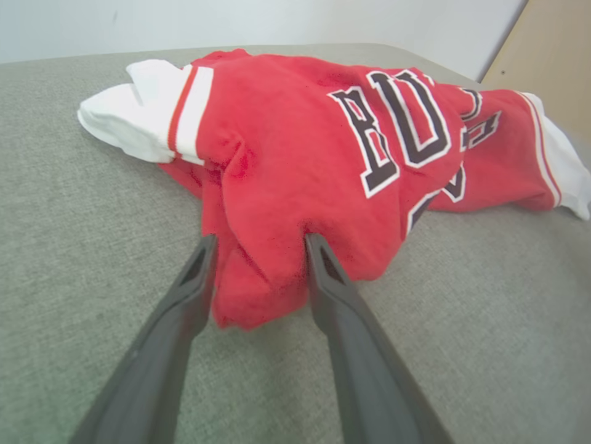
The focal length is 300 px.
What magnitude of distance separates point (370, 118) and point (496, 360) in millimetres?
138

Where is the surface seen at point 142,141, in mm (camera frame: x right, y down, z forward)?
(-87, -46, 164)

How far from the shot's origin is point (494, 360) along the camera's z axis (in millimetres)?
152

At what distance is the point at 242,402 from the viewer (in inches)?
4.12

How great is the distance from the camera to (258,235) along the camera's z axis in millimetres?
115

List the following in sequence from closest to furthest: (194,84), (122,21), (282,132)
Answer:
1. (282,132)
2. (194,84)
3. (122,21)

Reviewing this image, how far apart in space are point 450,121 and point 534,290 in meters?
0.11

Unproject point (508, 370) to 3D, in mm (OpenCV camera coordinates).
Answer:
(101, 71, 149)

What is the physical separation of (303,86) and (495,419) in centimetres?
17.8

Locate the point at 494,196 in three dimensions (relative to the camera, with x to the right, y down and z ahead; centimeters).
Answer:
(14.2, -1.8, 23.3)

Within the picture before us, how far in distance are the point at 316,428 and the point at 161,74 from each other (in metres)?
0.19

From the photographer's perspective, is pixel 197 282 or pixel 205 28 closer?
pixel 197 282

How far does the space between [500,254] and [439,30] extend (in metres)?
0.92

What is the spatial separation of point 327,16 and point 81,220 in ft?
2.28

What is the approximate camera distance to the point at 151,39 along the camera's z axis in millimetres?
468

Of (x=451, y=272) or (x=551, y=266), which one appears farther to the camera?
(x=551, y=266)

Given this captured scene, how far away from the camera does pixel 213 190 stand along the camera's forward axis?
155mm

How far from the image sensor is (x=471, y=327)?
0.16 m

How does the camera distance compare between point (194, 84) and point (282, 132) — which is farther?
point (194, 84)

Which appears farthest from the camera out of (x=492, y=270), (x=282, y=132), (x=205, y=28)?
(x=205, y=28)

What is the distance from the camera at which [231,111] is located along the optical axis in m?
0.16

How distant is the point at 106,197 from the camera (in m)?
0.14

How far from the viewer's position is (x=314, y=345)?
12.8cm
